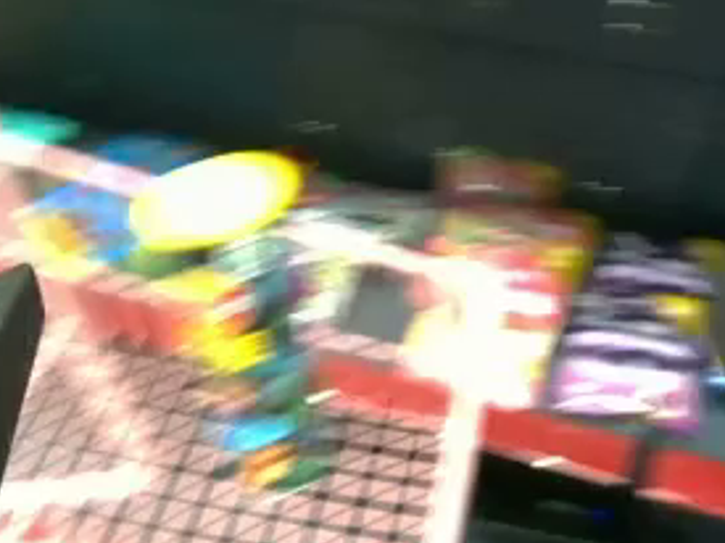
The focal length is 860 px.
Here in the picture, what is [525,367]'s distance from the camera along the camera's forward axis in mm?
733

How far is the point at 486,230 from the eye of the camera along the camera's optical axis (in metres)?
0.848

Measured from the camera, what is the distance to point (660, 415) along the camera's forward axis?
0.696 metres

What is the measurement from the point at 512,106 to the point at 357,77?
163mm

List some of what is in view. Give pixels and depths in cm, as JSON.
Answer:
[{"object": "can", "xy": [241, 338], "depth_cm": 45.4}]

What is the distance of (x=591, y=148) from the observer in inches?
34.73

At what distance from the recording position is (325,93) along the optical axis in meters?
0.937

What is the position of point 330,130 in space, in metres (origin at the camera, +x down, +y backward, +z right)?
(-0.153, -0.961, -0.037)

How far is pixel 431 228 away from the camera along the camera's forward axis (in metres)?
0.887

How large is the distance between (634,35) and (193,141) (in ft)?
1.625

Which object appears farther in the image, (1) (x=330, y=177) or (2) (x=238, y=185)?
(1) (x=330, y=177)

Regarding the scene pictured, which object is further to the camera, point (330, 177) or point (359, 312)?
point (330, 177)

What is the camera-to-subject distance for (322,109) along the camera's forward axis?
94.9 cm

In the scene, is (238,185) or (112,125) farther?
(112,125)

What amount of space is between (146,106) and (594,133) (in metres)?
0.507

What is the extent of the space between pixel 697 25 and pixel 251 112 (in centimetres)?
46.1

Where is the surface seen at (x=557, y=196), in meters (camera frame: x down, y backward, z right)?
(-0.076, -0.925, 0.203)

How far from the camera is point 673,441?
0.688 meters
